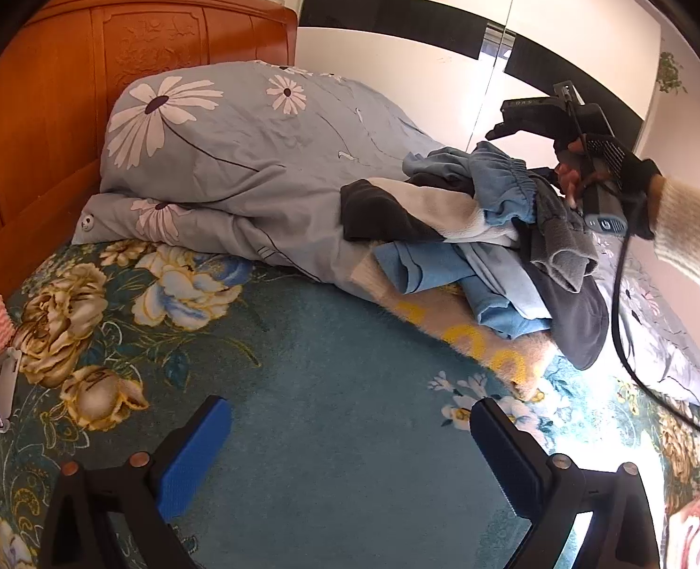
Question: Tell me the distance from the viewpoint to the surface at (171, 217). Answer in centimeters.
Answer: 37.4 centimetres

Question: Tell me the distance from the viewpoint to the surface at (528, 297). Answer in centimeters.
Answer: 28.5 centimetres

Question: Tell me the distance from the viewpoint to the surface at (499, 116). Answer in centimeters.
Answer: 121.2 centimetres

